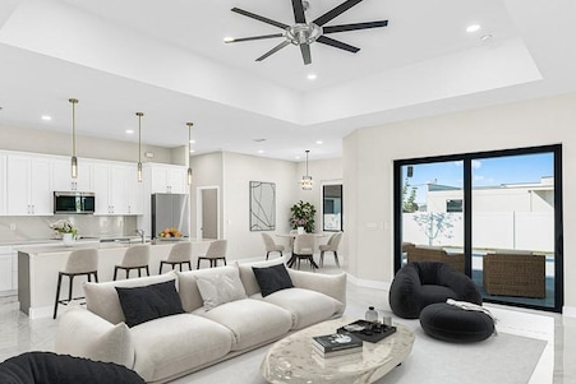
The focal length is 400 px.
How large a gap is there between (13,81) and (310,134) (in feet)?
16.8

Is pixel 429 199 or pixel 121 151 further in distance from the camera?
pixel 121 151

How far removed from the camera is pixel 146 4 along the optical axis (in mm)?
4031

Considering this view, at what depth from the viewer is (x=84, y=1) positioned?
13.0 feet

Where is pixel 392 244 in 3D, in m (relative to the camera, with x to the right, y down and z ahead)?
(1.80, 0.93, 7.17)

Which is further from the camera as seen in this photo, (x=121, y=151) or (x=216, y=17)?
(x=121, y=151)

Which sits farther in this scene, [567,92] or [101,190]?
[101,190]

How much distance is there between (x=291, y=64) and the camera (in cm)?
583

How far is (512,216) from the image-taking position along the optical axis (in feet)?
20.4

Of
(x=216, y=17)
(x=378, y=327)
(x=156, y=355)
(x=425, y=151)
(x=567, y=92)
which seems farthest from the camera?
(x=425, y=151)

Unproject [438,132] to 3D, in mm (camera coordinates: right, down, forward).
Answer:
(2376, -938, 6750)

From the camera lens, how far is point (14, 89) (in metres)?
4.86

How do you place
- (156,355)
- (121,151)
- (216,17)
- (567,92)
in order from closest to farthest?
(156,355), (216,17), (567,92), (121,151)

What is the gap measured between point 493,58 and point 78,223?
7411mm

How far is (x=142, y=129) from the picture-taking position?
7331mm

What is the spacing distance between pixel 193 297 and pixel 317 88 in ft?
14.4

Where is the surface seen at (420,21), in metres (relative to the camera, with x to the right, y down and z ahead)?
(1.43, -1.86, 4.69)

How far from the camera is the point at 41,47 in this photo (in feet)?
12.6

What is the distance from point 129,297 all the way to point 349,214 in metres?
5.33

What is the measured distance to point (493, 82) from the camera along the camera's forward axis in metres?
5.42

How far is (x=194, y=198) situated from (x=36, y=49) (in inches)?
275

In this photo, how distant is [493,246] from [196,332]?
4976 mm

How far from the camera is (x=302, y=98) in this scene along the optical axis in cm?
729
